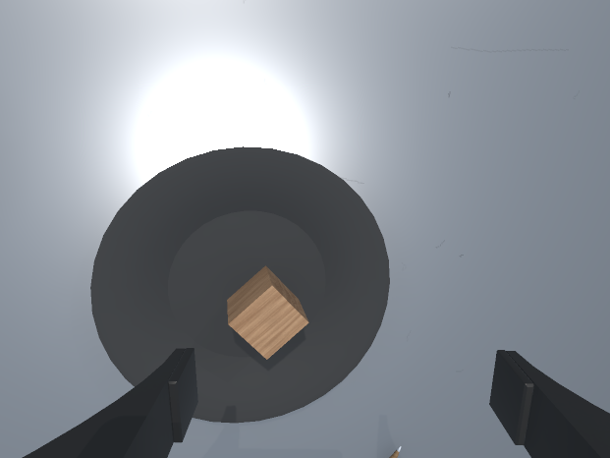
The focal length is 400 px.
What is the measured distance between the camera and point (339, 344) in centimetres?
23.5

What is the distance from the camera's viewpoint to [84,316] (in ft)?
0.702

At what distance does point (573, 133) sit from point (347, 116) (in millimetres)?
145

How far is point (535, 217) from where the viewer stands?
0.256m

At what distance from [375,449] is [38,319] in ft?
0.735

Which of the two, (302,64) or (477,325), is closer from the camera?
(302,64)

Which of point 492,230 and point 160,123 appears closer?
point 160,123

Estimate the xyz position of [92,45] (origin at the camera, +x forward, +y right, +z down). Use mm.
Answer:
(184, -97, -84)

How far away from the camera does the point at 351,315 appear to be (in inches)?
9.17

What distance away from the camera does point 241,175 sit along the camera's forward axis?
0.199 meters

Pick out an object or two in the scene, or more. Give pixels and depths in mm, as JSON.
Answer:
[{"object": "plate", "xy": [215, 252], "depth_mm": 215}, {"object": "block", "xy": [265, 313], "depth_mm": 199}]

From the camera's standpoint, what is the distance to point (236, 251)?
217 millimetres

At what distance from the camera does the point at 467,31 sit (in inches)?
8.53

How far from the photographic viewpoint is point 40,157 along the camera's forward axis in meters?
0.191

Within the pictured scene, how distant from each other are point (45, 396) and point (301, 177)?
0.601 ft

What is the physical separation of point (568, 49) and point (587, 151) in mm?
64

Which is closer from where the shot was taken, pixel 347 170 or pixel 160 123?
pixel 160 123

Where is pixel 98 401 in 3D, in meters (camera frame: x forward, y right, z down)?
(0.228, -0.116, 0.097)
